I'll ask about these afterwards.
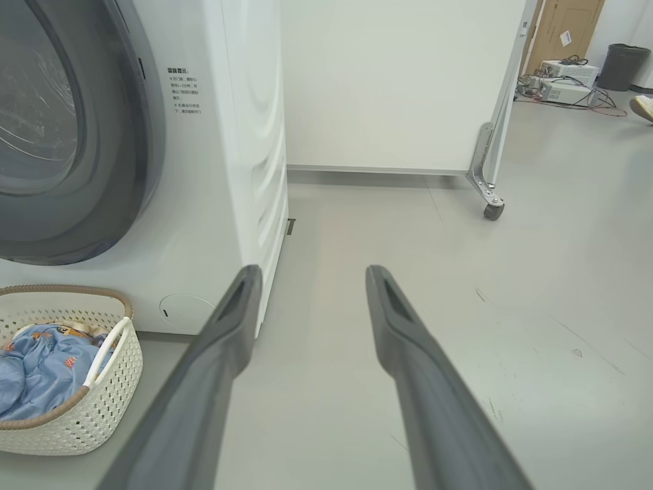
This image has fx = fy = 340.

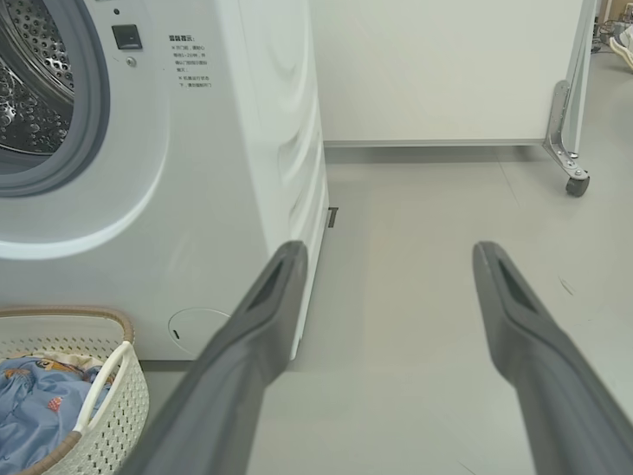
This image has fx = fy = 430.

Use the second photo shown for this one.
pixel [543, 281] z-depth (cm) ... 75.6
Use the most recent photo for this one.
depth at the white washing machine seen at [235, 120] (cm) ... 42.6
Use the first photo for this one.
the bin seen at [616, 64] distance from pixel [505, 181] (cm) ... 224.5
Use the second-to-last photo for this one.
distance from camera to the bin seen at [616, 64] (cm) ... 260.5
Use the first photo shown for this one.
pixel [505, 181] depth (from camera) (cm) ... 127.9
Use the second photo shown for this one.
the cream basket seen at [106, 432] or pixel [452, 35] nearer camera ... cream basket seen at [106, 432]
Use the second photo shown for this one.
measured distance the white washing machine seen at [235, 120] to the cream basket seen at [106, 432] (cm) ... 36.1
